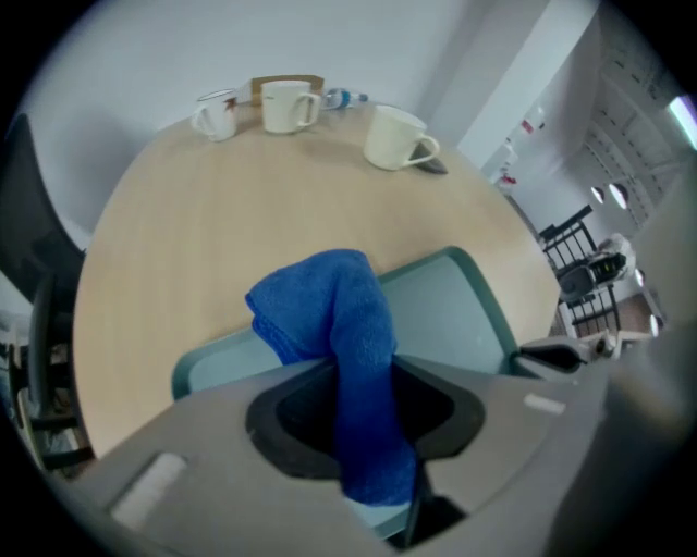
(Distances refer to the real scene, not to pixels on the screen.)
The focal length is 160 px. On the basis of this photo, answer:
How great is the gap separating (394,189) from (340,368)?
0.247 m

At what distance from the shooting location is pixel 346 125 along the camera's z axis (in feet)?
1.015

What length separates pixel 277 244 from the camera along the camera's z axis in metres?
0.151

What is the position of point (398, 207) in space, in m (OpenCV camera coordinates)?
(0.062, -0.097, 0.215)

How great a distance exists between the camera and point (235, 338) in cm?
10.6

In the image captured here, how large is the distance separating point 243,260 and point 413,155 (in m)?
0.354

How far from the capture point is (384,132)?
0.195 meters

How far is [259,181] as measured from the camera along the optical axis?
18.0 centimetres

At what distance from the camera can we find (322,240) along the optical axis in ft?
0.541

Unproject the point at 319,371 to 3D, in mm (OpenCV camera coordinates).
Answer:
(-19, 53, 82)

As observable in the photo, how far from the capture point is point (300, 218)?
0.558 ft

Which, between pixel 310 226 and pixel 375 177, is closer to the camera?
pixel 310 226

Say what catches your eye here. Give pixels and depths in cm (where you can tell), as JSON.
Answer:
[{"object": "tray", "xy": [463, 317], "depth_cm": 16.8}, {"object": "cloth", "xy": [342, 317]}]

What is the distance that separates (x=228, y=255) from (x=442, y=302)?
0.752ft

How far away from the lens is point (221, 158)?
18.5 centimetres

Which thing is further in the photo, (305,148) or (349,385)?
(305,148)

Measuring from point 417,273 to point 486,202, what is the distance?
34.4cm

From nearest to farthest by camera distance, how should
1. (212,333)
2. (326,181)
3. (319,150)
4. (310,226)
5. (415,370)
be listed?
(415,370)
(212,333)
(310,226)
(326,181)
(319,150)
